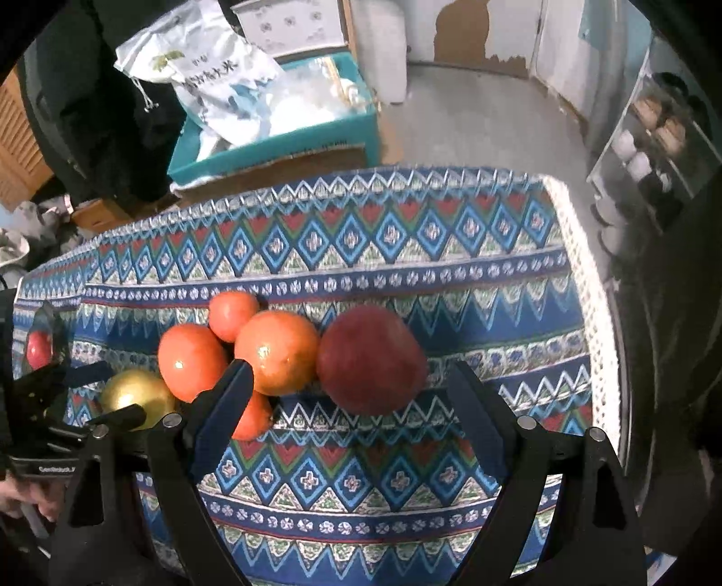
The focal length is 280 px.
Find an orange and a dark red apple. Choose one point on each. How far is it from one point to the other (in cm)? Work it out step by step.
Orange: at (279, 342), depth ≈ 17.7 cm
Dark red apple: at (369, 363), depth ≈ 15.0 cm
Difference in the image plane ≈ 5.7 cm
Depth difference = 17.7 − 15.0 = 2.7 cm
Straight-line distance = √(difference in the image plane² + depth difference²) = √(5.7² + 2.7²) = 6.3 cm
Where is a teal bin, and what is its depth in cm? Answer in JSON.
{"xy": [357, 129], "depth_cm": 35.9}
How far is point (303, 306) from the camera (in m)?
0.239
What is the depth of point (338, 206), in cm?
25.1
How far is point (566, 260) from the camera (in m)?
0.195
